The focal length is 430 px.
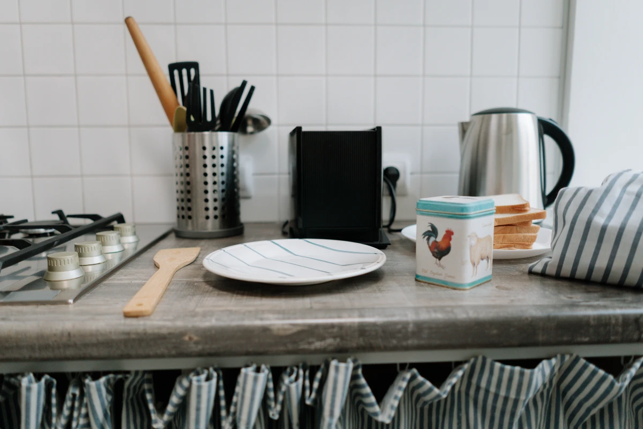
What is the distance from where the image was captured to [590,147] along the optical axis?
1028mm

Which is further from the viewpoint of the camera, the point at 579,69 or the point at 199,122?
the point at 579,69

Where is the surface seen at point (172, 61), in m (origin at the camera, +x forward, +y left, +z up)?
(0.98, 0.34, 0.35)

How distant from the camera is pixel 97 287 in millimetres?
531

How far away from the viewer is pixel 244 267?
0.59 metres

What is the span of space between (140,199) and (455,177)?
2.50ft

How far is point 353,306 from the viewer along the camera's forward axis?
1.53 feet

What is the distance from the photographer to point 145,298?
18.5 inches

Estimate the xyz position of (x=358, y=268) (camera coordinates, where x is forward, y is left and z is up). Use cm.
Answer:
(54, -5, -7)

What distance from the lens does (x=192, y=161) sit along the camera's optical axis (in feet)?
2.71

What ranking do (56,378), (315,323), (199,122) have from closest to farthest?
(315,323), (56,378), (199,122)

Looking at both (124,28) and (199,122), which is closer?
(199,122)

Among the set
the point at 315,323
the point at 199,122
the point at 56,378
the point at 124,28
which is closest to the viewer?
the point at 315,323

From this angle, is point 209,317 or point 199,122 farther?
point 199,122

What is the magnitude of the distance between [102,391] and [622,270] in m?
0.59

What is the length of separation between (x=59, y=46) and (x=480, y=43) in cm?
96

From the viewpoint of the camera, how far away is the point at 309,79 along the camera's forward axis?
39.3 inches

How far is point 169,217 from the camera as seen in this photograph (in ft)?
3.41

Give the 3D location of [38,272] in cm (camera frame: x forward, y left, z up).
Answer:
(59, 39, -8)

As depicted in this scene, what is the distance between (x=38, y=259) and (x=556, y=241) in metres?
0.75

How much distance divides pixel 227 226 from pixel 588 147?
863 millimetres

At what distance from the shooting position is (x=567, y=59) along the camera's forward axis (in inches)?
39.8

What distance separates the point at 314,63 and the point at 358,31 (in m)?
0.12
